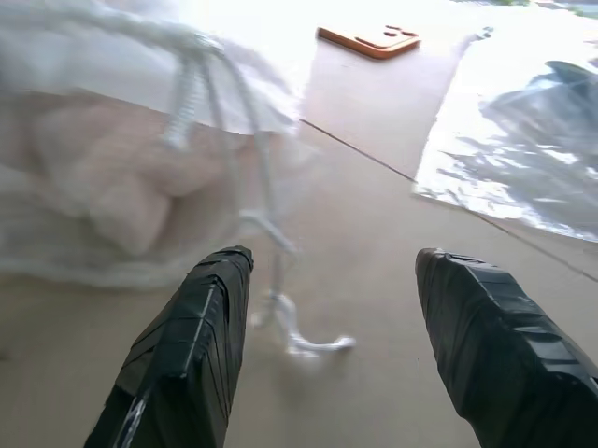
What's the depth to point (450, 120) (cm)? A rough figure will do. 27cm
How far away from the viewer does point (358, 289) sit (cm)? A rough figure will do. 17cm
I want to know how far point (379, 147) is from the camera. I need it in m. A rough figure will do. 0.25m
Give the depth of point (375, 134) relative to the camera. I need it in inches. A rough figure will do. 10in
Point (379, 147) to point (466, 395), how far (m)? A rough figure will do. 0.20m
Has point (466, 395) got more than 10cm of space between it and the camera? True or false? false
